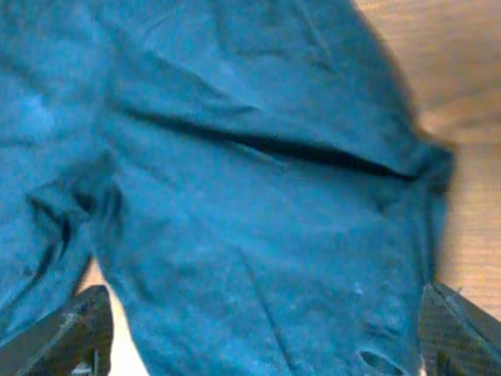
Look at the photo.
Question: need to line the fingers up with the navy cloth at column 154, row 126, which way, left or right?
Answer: Left

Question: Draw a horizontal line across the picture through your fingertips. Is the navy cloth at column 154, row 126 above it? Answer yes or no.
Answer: Yes

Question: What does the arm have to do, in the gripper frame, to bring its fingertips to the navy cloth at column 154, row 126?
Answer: Left: 3.8 inches / down: 2.6 inches / forward: 11.5 inches

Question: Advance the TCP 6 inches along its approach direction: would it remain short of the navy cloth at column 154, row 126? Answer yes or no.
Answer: Yes

